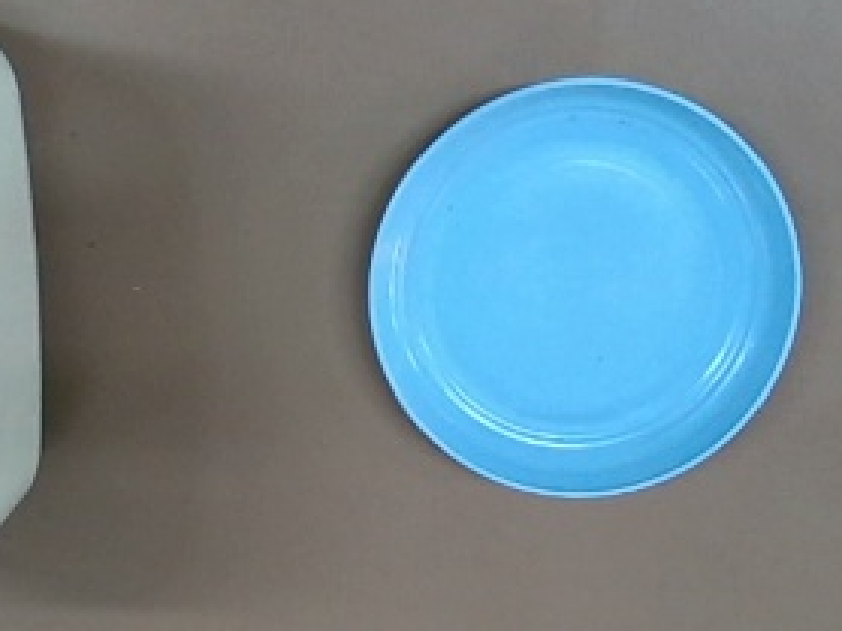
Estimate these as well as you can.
Could you estimate how far the plate near column 583, row 288 is from the camera, in millimeters?
555 millimetres
Not the length, the width: how wide is the plate near column 583, row 288, in millimeters?
199 millimetres
